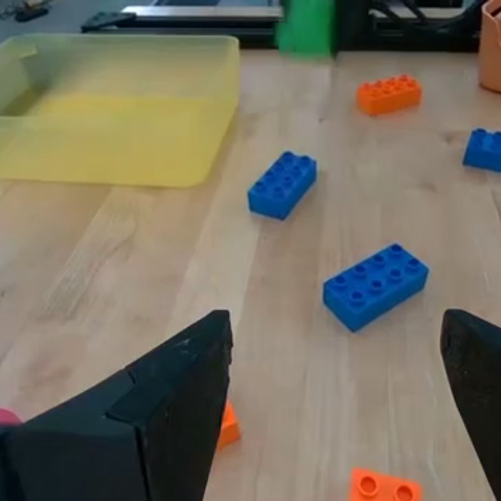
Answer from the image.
The distance from the fingertips to the blue block at x=375, y=285 is 7.3 in.
